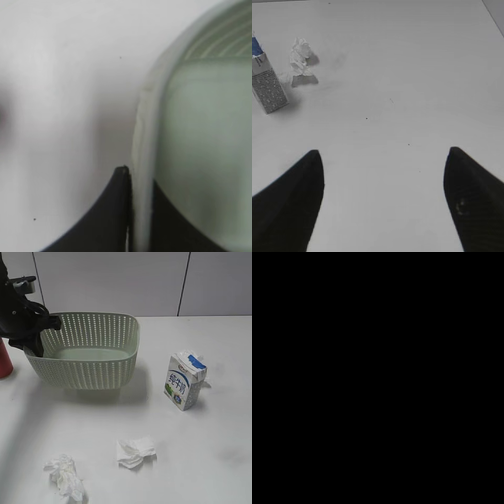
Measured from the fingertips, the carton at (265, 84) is 31.4 cm away.
